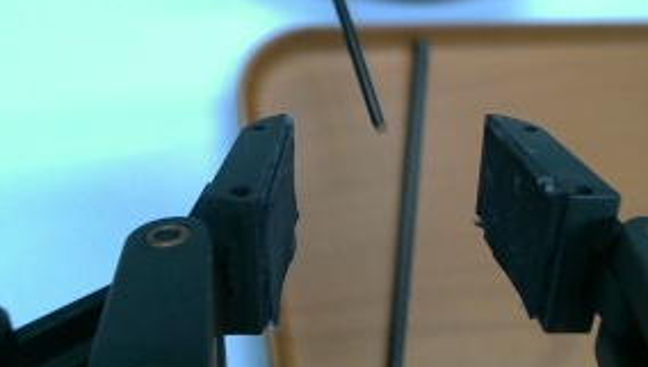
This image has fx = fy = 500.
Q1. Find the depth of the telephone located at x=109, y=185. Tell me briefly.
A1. I don't see the telephone anywhere in the frame.

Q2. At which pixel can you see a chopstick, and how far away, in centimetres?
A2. x=405, y=258, 19cm

